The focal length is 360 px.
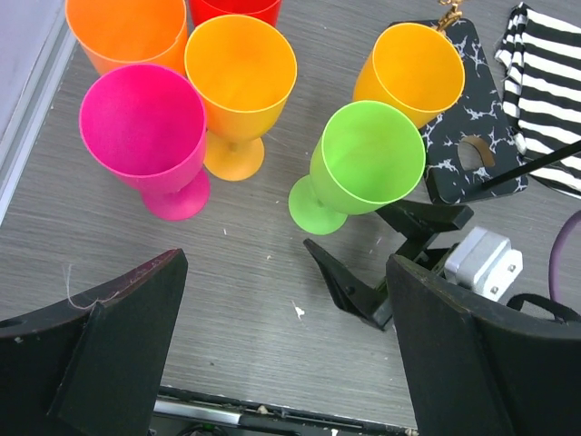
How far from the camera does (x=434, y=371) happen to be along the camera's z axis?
0.332 feet

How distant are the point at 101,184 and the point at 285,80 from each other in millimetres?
236

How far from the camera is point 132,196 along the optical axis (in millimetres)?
388

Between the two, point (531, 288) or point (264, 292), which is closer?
point (264, 292)

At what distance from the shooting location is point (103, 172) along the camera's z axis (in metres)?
0.388

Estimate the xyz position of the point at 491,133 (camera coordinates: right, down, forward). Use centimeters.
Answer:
(27.0, -11.6, 47.3)

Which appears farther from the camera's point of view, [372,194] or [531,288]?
[531,288]

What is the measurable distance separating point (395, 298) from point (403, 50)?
27.8 cm

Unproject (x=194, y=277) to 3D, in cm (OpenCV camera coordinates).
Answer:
(-10.3, 6.2, 38.3)

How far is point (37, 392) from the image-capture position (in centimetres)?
6.3

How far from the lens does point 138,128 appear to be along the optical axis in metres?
0.299

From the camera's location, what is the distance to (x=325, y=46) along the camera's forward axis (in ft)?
1.558

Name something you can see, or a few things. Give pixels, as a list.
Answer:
- pink glass [145,127]
- yellow-orange glass [418,59]

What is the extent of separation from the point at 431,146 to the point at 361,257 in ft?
0.556

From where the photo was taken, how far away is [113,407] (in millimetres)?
89

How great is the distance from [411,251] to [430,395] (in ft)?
0.818

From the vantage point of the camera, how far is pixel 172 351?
36.4cm

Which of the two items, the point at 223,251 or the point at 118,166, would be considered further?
the point at 223,251
